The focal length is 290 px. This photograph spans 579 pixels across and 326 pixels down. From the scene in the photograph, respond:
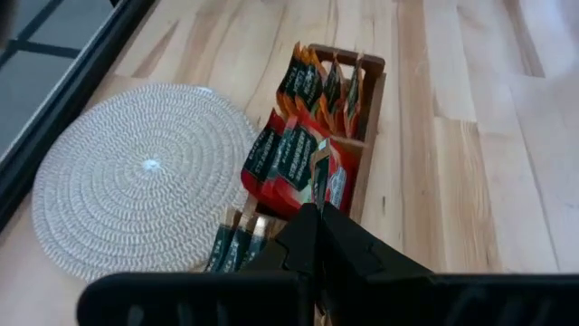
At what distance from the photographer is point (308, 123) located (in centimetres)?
20.5

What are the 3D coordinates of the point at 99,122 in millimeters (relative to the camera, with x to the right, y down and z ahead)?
(-186, -42, 281)

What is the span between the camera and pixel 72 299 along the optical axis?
0.212 metres

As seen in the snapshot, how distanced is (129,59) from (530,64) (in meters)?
0.467

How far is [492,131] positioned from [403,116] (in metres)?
0.090

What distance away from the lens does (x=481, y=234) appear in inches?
9.50

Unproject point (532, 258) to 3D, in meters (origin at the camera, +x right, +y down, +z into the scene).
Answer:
(0.193, 0.074, 0.232)

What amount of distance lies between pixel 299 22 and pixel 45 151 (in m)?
0.309

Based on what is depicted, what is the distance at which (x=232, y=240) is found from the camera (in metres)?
0.173

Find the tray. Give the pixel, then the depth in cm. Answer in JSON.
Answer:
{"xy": [365, 172], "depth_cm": 21.5}

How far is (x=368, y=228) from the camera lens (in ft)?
0.798

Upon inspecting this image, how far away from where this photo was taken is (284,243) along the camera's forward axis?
0.238ft

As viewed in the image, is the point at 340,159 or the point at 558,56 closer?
the point at 340,159

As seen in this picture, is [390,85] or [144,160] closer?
[144,160]

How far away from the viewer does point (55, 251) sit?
0.221 m

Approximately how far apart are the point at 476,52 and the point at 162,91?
365 millimetres

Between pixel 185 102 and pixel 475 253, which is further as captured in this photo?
pixel 185 102

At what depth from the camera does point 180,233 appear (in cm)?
23.1
